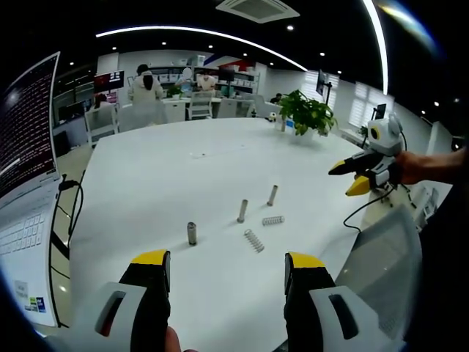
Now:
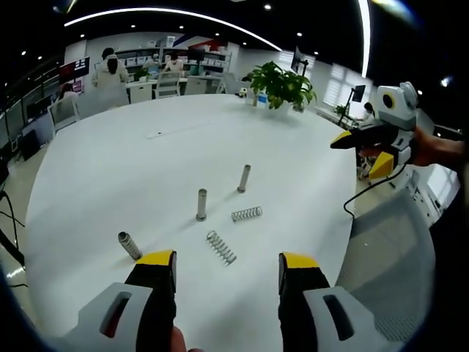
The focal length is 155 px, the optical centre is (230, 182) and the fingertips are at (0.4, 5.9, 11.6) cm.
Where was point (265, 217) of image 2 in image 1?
[286, 224]
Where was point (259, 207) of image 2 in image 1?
[283, 216]
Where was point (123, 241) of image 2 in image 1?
[190, 228]
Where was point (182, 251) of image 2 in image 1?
[226, 241]
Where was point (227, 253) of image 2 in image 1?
[257, 245]
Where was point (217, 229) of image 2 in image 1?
[252, 228]
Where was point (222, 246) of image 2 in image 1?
[255, 239]
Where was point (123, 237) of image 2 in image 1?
[191, 225]
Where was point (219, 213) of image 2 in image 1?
[253, 219]
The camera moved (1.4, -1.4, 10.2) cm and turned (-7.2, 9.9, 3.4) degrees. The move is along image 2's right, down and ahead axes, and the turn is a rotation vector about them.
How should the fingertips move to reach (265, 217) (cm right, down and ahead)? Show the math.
In image 1: (286, 224)
Lens distortion: too large to triangulate
Depth by eye ≈ 26.3 cm
Right of the camera ≈ 6.1 cm
Down from the camera ≈ 6.0 cm
Offset = (right, down, depth) - fingertips = (6.1, 6.0, 26.3) - (0.4, 5.9, 11.6) = (5.7, 0.1, 14.7) cm
Would the fingertips close on that exact spot? no
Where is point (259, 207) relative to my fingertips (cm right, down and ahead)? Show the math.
In image 1: (283, 216)
Lens distortion: too large to triangulate
Depth by eye ≈ 27.1 cm
Right of the camera = (x - centre x) · depth / focal length = (259 - 230) · 27.1 / 155 = 5.1 cm
Down from the camera = (y - centre y) · depth / focal length = (207 - 182) · 27.1 / 155 = 4.4 cm
Offset = (right, down, depth) - fingertips = (5.1, 4.4, 27.1) - (0.4, 5.9, 11.6) = (4.7, -1.5, 15.5) cm
Would the fingertips close on that exact spot? no
